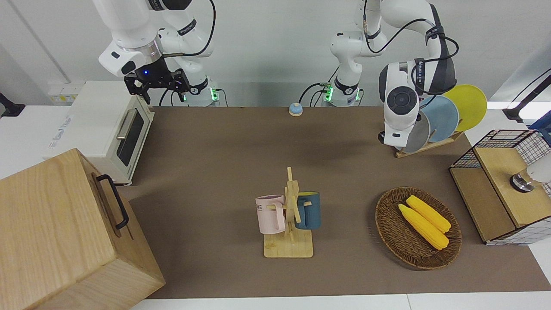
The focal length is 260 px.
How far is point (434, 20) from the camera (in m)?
0.706
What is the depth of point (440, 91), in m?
0.689
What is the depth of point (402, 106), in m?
0.664
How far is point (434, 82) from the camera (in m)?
0.678
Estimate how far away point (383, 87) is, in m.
0.730
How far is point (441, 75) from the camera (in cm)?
66.5
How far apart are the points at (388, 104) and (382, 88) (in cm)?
7.7
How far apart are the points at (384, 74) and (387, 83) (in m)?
0.029
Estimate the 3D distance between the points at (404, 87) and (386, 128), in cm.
16.6
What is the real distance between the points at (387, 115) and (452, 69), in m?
0.186
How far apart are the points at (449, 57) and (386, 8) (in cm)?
22.9
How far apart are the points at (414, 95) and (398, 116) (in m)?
0.060
